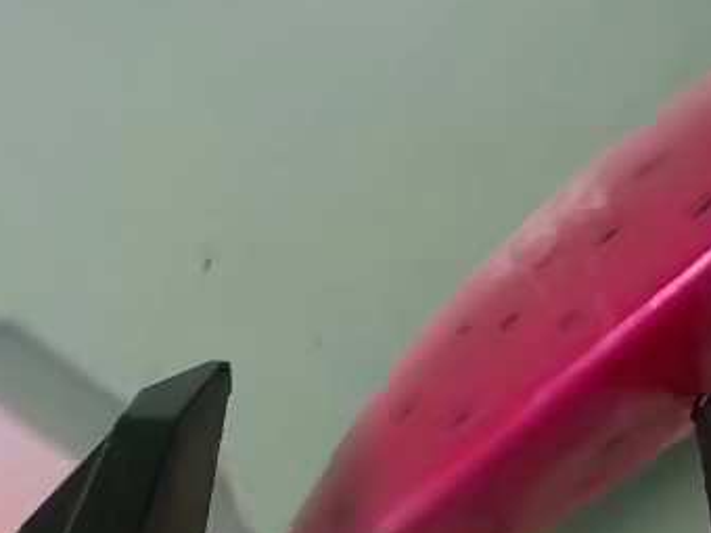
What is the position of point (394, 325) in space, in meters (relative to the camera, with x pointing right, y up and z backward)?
(0.008, -0.013, -0.177)

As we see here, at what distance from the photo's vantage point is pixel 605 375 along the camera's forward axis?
0.353 feet

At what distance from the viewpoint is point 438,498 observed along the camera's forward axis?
11.2 centimetres

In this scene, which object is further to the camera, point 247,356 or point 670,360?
point 247,356

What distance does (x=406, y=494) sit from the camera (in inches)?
4.49

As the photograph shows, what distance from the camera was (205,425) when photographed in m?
0.11

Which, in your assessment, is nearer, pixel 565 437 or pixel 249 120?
pixel 565 437

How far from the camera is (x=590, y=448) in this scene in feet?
0.40

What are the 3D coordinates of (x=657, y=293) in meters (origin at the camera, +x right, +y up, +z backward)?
(0.039, -0.004, -0.106)

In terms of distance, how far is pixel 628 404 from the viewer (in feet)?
0.38

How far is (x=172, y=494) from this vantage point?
9.5cm

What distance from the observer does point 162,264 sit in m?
0.19

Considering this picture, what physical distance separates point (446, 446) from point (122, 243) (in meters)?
0.11

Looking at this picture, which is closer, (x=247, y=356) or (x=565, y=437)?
(x=565, y=437)

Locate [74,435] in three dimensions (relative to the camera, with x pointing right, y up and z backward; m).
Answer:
(-0.070, -0.042, -0.204)

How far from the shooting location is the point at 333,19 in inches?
6.84

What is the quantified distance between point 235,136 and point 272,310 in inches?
1.50

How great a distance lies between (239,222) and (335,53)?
4.1 centimetres

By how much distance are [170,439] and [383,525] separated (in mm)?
35

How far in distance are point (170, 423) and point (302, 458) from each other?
9.3cm

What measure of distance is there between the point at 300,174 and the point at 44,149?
62 millimetres
